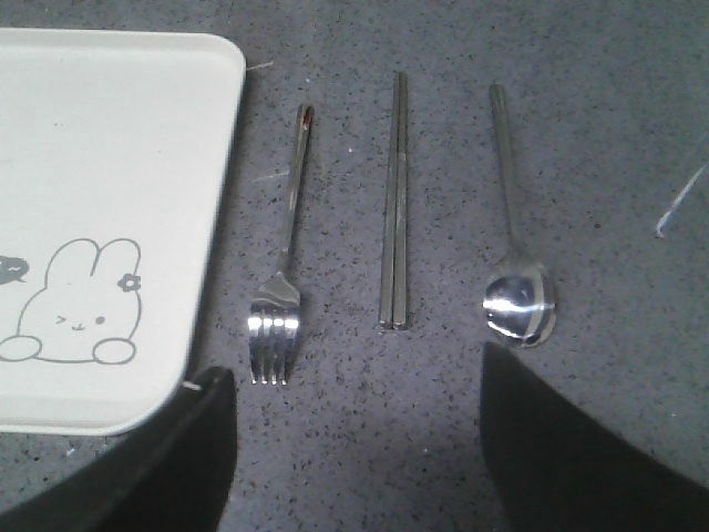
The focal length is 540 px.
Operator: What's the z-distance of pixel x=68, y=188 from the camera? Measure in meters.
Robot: 0.319 m
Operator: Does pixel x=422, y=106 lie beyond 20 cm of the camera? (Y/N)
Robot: Y
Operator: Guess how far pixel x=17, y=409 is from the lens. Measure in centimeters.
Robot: 25.2 cm
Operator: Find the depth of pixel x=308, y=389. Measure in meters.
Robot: 0.258 m
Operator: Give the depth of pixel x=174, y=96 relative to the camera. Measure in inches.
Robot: 14.1 in
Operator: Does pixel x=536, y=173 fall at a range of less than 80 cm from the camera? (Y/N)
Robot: Y
